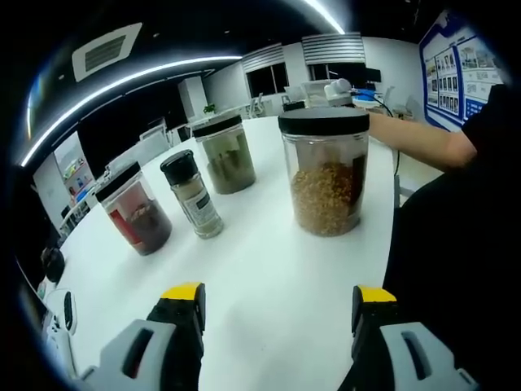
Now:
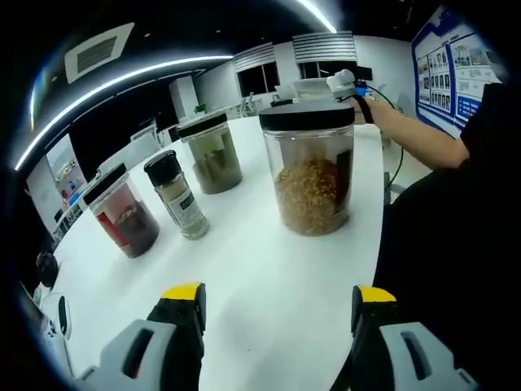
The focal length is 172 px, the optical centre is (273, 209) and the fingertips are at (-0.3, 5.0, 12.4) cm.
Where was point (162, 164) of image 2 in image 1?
[180, 163]
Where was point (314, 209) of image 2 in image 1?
[329, 211]
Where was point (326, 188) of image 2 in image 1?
[340, 191]
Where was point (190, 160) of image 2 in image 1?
[204, 160]
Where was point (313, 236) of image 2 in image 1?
[327, 237]
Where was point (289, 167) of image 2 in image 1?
[305, 169]
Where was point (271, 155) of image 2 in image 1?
[288, 158]
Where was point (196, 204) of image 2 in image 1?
[211, 204]
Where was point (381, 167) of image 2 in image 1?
[391, 170]
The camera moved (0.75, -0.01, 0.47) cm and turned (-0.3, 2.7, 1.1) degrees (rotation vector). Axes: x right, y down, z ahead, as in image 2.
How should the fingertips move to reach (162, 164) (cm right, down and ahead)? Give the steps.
In image 1: (180, 163)
Lens distortion: too large to triangulate
Depth by eye: about 14.1 cm
Right of the camera: about -11.0 cm
Down from the camera: about -4.5 cm
Offset = (right, down, depth) - fingertips = (-11.0, -4.5, 14.1) - (-0.3, 5.0, 12.4) = (-10.7, -9.5, 1.7) cm
Between the fingers? no
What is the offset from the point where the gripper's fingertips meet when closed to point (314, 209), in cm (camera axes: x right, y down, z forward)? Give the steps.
In image 1: (329, 211)
Lens distortion: small
With the camera's turn undone = (329, 211) rotated by (0.3, -2.7, -1.1) degrees = (320, 209)
Shift in x = 320 - 314 = 6 px, too small to triangulate
Depth by eye: about 15.2 cm
Right of the camera = (x - centre x) * depth / focal length = (314 - 273) * 15.2 / 172 = 3.6 cm
Down from the camera = (y - centre y) * depth / focal length = (209 - 209) * 15.2 / 172 = 0.0 cm
Offset = (right, down, depth) - fingertips = (3.6, 0.0, 15.2) - (-0.3, 5.0, 12.4) = (3.9, -5.0, 2.8) cm
Between the fingers? no
